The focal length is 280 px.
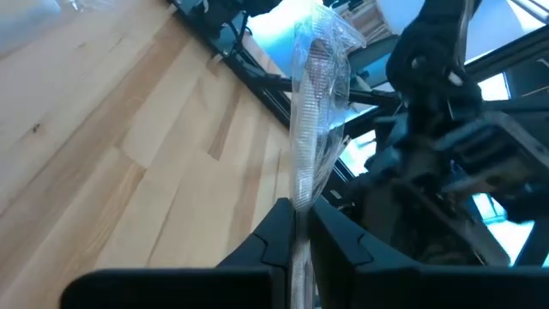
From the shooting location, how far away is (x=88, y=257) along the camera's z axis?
0.793ft

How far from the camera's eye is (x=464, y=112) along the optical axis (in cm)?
21.6

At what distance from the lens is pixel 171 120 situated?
37.6cm

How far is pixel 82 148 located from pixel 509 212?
341 mm

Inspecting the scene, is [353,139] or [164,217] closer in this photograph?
[164,217]

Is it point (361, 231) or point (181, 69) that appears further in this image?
point (181, 69)

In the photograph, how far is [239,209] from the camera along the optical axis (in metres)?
0.418

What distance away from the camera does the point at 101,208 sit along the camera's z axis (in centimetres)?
26.6

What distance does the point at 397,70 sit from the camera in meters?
0.248

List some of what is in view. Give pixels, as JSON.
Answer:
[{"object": "wrapped toothbrush", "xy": [316, 102]}]

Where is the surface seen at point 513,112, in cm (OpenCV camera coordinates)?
(18.5, -3.5, 21.4)

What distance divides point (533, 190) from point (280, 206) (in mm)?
133

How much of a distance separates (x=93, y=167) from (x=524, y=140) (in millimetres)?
333

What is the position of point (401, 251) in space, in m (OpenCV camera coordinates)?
(0.072, 0.054, 0.158)

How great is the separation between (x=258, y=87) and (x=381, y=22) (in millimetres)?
4643

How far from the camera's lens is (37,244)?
0.218 meters

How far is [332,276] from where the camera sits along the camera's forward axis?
0.234ft

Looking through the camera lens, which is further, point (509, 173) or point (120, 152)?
point (120, 152)
